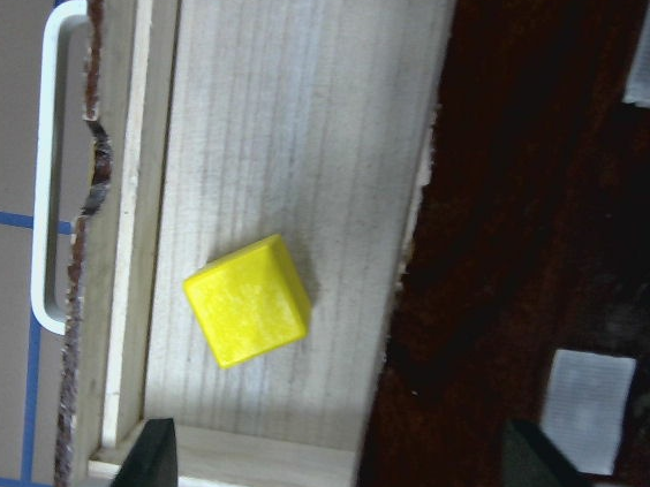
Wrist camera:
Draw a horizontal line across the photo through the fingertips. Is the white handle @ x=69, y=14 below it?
no
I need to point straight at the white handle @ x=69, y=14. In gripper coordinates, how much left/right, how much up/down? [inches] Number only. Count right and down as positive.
[-4.6, -5.2]
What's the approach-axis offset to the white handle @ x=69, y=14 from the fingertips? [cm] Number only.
12.0
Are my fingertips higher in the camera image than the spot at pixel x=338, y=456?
yes
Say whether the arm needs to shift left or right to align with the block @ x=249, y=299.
left
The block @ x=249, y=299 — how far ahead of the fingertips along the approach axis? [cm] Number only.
10.2
